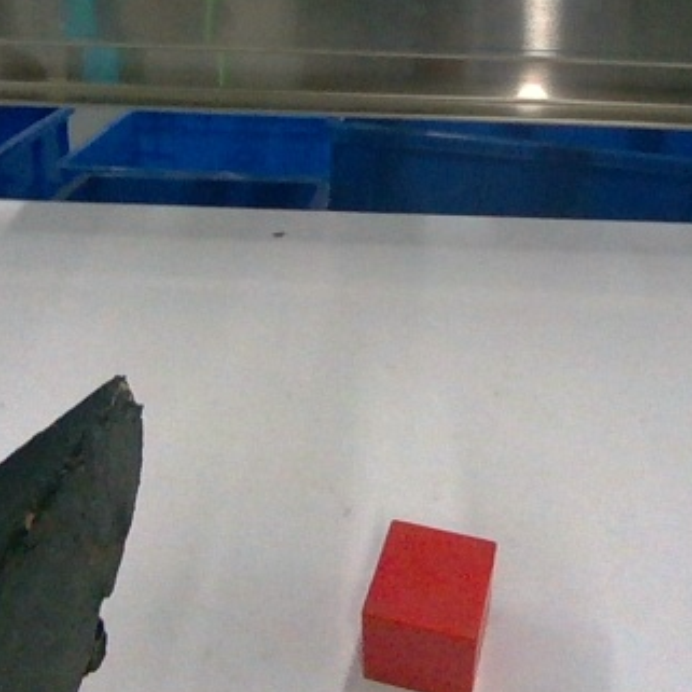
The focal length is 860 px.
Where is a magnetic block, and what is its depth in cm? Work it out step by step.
Position in the image: (430, 611)
Edges: (367, 598), (483, 623)
Size in the image = √((483 - 367)² + (623 - 598)²) = 119 px
Physical size ≈ 3.4 cm
Depth = focal length · physical size / size in the image = 860 · 3.4 / 119 = 24.6 cm
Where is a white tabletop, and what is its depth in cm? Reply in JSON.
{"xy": [619, 335], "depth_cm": 42.3}
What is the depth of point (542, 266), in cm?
47.1
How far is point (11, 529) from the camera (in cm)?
7.2
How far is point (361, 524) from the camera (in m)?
0.321
